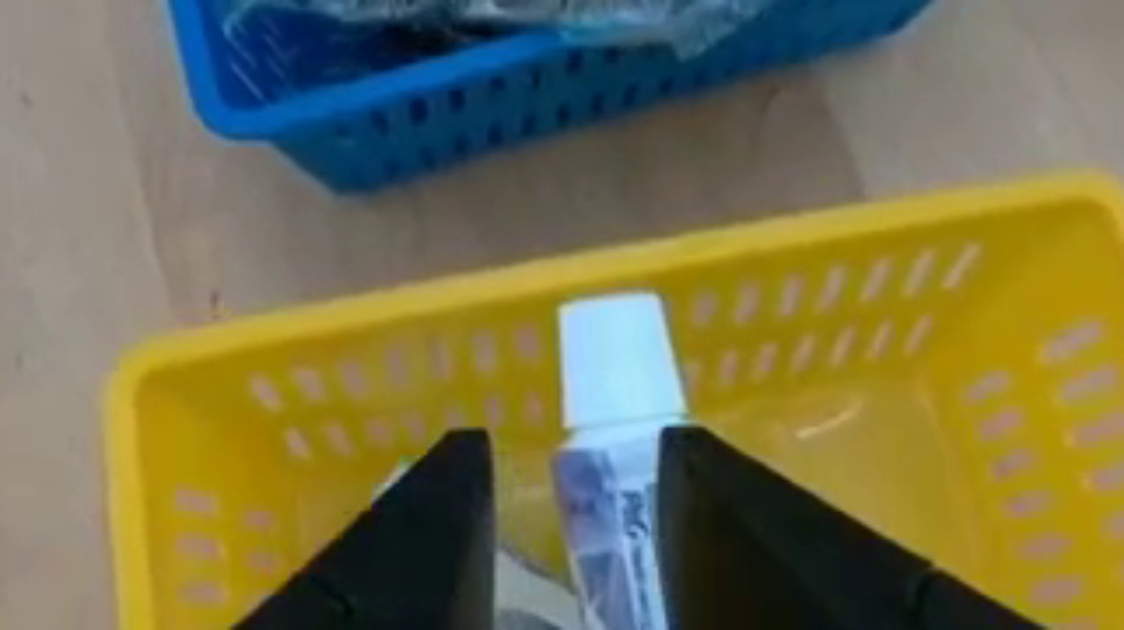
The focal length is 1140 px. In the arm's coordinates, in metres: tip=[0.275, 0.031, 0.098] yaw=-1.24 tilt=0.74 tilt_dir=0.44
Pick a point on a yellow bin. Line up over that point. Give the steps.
Yellow bin: at (940, 355)
Where the gripper would land: (575, 540)
Offset right in the picture ≈ 0.066 m
Offset up in the picture ≈ 0.039 m
Picture right, in the arm's axes = (cos(yaw), sin(yaw)) = (cos(-1.24), sin(-1.24)) = (0.325, -0.946)
Picture up, in the arm's axes = (-sin(yaw), cos(yaw)) = (0.946, 0.325)
Move = offset right · picture right + offset up · picture up = 0.066 · (0.325, -0.946) + 0.039 · (0.946, 0.325) = (0.058, -0.050) m
Target = tip + move = (0.275, 0.031) + (0.058, -0.050) = (0.333, -0.019) m
Distance to move = √(0.058² + (-0.050)²) = 0.077 m
Lined up before the move (within 0.02 m)? 0.077 ≥ 0.02, so no
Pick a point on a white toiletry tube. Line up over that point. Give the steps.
White toiletry tube: at (621, 397)
Where the gripper would land: (575, 540)
Offset right in the picture ≈ 0.007 m
Offset up in the picture ≈ 0.019 m
Picture right, in the arm's axes = (cos(yaw), sin(yaw)) = (cos(-1.24), sin(-1.24)) = (0.325, -0.946)
Picture up, in the arm's axes = (-sin(yaw), cos(yaw)) = (0.946, 0.325)
Move = offset right · picture right + offset up · picture up = 0.007 · (0.325, -0.946) + 0.019 · (0.946, 0.325) = (0.020, 0.000) m
Target = tip + move = (0.275, 0.031) + (0.020, 0.000) = (0.295, 0.031) m
Distance to move = √(0.020² + 0.000²) = 0.02000 m
Lined up before the move (within 0.02 m)? 0.02000 ≥ 0.02, so no
